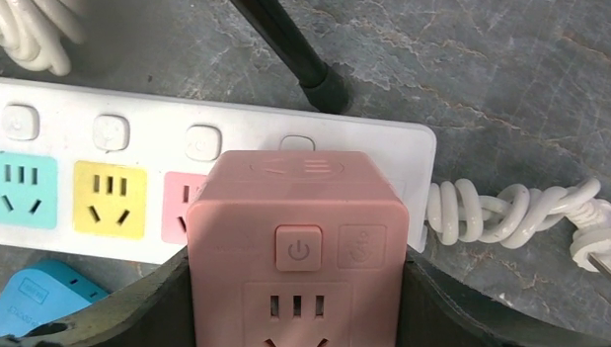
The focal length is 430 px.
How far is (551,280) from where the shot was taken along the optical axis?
0.223 meters

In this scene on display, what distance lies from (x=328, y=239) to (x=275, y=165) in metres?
0.039

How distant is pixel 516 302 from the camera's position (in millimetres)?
224

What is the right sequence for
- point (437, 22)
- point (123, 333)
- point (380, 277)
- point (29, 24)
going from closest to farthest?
point (123, 333) < point (380, 277) < point (29, 24) < point (437, 22)

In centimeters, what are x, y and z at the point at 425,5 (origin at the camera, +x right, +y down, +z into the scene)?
(5.8, -8.0, 20.9)

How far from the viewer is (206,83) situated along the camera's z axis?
8.52 inches

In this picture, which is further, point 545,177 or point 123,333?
point 545,177

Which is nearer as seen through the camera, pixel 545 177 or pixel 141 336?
pixel 141 336

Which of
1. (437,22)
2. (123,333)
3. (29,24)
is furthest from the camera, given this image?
(437,22)

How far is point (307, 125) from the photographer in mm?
188

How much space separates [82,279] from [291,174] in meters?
0.161

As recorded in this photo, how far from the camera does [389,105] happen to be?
215 millimetres

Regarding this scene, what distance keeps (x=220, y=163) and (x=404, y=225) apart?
0.064 m

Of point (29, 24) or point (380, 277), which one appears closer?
point (380, 277)

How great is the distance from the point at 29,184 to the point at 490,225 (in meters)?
0.216

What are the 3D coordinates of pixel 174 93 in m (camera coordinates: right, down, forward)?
(-0.066, -0.040, 0.217)

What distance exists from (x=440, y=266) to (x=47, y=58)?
0.212 meters

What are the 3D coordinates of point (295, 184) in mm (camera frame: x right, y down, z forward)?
(-3, 3, 123)

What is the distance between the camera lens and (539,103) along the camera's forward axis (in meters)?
0.213

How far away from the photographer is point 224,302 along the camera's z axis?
0.114 metres

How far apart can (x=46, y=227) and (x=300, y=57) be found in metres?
0.141

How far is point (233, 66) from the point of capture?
0.705 feet

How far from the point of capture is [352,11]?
0.210 metres
